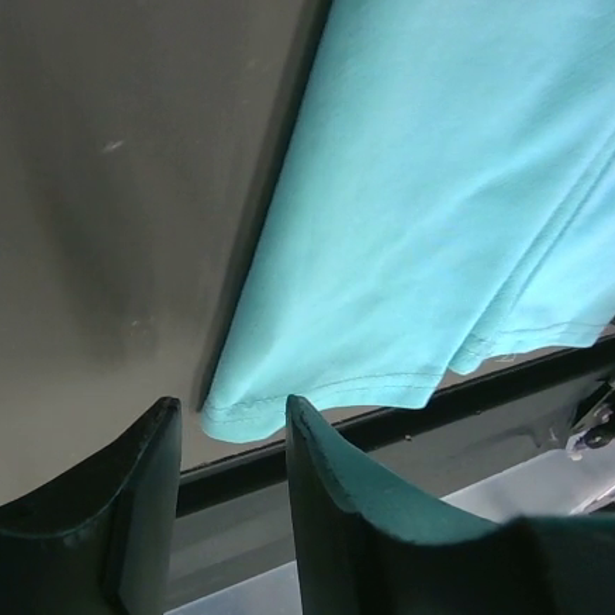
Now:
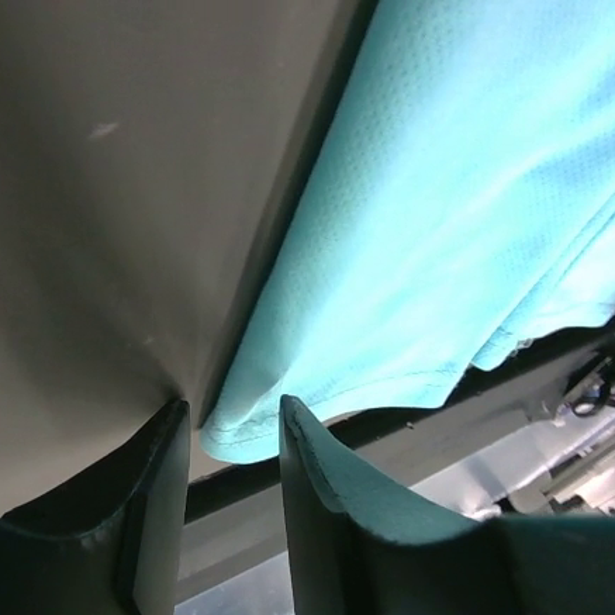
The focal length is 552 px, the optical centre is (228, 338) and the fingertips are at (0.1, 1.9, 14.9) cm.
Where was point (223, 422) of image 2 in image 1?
[217, 401]
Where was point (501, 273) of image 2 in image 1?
[464, 282]
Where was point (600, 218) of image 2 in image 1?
[549, 235]
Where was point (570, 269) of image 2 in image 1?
[530, 281]
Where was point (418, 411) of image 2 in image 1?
[403, 413]
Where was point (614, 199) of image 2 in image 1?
[558, 217]
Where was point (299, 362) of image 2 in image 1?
[283, 351]
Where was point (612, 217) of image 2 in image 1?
[561, 234]
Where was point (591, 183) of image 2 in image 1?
[533, 202]
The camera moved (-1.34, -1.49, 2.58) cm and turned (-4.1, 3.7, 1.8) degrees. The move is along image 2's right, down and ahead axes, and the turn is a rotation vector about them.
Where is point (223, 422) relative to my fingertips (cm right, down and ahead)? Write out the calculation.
Same point in image 1: (217, 401)
Lens distortion: small
With the camera's turn undone = (217, 401) rotated by (4.1, -3.7, -1.8) degrees = (183, 362)
Disparity in y = 362 - 422 = -60 px
Pixels from centre = 362 - 338 = 24 px
Depth = (focal length * move down - pixels from centre * move ahead) / disparity = (552 * (-1.49) - 24 * 2.58) / (-60) = (-822.48 - 61.92) / (-60) = -884.4 / (-60) = 14.7 cm
Right of the camera = (x - centre x) * depth / focal length = (223 - 228) * 14.7 / 552 = -0.1 cm
Down from the camera = (y - centre y) * depth / focal length = (422 - 338) * 14.7 / 552 = 2.2 cm
From the fingertips = (right, down, depth) - fingertips = (-0.1, 2.2, 14.7) - (0.1, 1.9, 14.9) = (-0.2, 0.3, -0.2) cm
Between the fingers? yes
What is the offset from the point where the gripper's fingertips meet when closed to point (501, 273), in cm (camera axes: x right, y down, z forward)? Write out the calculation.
Same point in image 1: (464, 282)
Lens distortion: small
With the camera's turn undone = (464, 282) rotated by (4.1, -3.7, -1.8) degrees = (423, 237)
Disparity in x = 423 - 501 = -78 px
Pixels from centre = 423 - 228 = 195 px
Depth = (focal length * move right - pixels from centre * move ahead) / disparity = (552 * (-1.34) - 195 * 2.58) / (-78) = (-739.68 - 503.1) / (-78) = -1242.78 / (-78) = 15.9 cm
Right of the camera = (x - centre x) * depth / focal length = (501 - 228) * 15.9 / 552 = 7.9 cm
Down from the camera = (y - centre y) * depth / focal length = (273 - 338) * 15.9 / 552 = -1.9 cm
From the fingertips = (right, down, depth) - fingertips = (7.9, -1.9, 15.9) - (0.1, 1.9, 14.9) = (7.8, -3.8, 1.0) cm
Between the fingers? no
